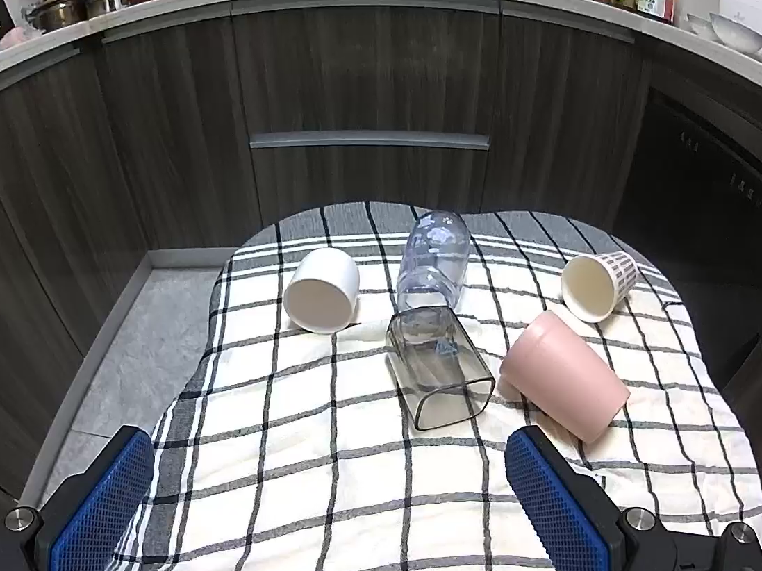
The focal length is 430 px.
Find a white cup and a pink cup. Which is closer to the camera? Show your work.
White cup: pixel (320, 296), depth ≈ 39.5 cm
Pink cup: pixel (551, 365), depth ≈ 30.9 cm
Compare the depths: 30.9 < 39.5
Answer: pink cup
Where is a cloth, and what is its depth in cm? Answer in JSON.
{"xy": [317, 568], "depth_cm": 25.8}
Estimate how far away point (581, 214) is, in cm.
103.3
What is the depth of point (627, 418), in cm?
32.1
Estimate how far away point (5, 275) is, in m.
0.65
